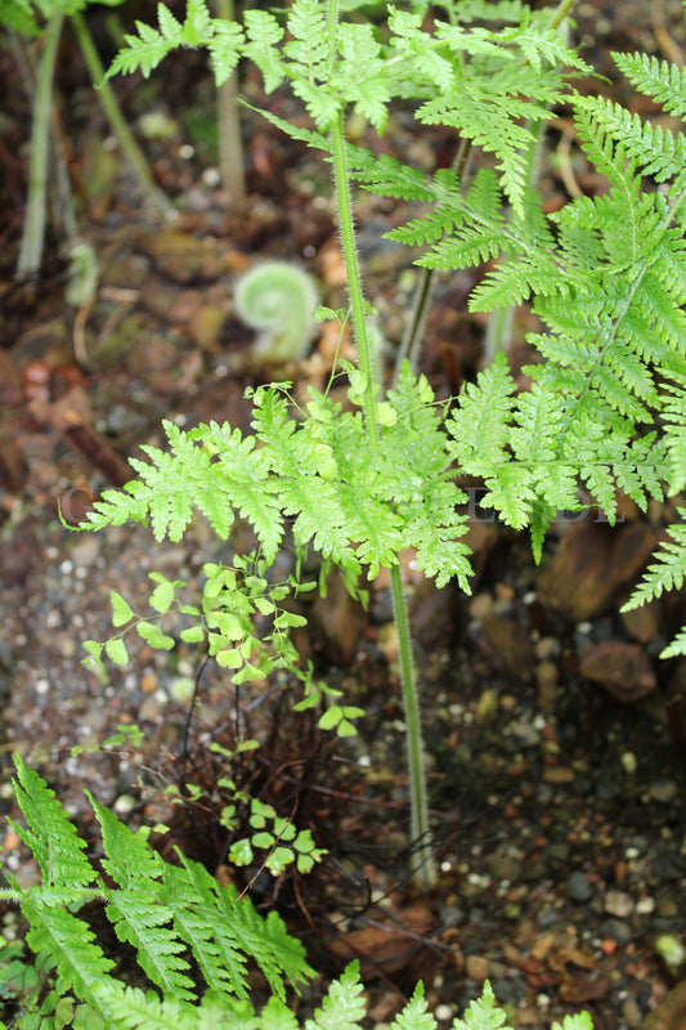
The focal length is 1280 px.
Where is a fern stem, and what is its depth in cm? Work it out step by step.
Position in the image: (399, 599)
Endpoints: (335, 0), (425, 889)
Size in pixels = sqrt((425 - 335)**2 + (889 - 0)**2) = 894 px
Physical size ~ 29.6 cm
Depth = focal length * physical size / size in pixels = 1280 * 29.6 / 894 = 42.4 cm
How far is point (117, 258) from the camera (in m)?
0.642
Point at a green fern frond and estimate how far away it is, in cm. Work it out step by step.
Position in the image: (143, 905)
Endpoints: (86, 792), (179, 998)
Size in pixels = sqrt((179 - 86)**2 + (998 - 792)**2) = 226 px
Physical size ~ 6.5 cm
Depth = focal length * physical size / size in pixels = 1280 * 6.5 / 226 = 36.8 cm
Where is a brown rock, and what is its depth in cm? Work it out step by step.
Position in the image: (593, 567)
Endpoints: (546, 604), (648, 527)
Size in pixels = sqrt((648 - 546)**2 + (604 - 527)**2) = 128 px
Physical size ~ 5.1 cm
Depth = focal length * physical size / size in pixels = 1280 * 5.1 / 128 = 51.0 cm
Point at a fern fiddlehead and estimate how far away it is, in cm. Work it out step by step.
Position in the image: (278, 309)
Endpoints: (269, 262), (287, 361)
Size in pixels = sqrt((287 - 269)**2 + (361 - 262)**2) = 101 px
Physical size ~ 4.6 cm
Depth = focal length * physical size / size in pixels = 1280 * 4.6 / 101 = 58.3 cm
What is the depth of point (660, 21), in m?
0.644
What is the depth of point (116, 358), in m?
0.618
